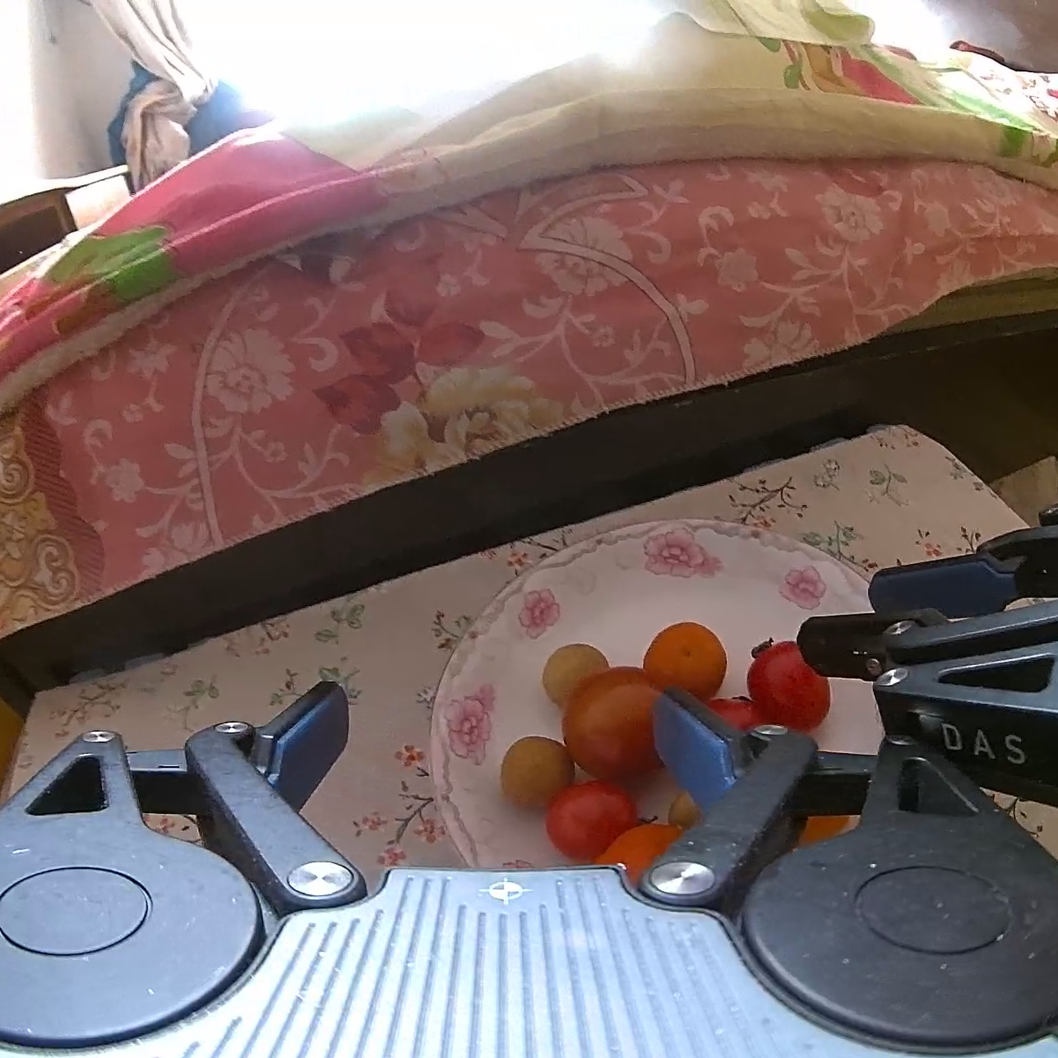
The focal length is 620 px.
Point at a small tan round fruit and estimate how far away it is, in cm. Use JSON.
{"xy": [536, 766], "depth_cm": 19.7}
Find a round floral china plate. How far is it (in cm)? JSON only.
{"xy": [609, 591], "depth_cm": 26.5}
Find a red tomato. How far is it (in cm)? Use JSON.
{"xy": [590, 814], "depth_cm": 17.9}
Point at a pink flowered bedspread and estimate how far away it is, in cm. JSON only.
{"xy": [316, 376], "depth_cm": 26.4}
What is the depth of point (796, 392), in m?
0.308
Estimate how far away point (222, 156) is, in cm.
23.4
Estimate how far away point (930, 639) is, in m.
0.111
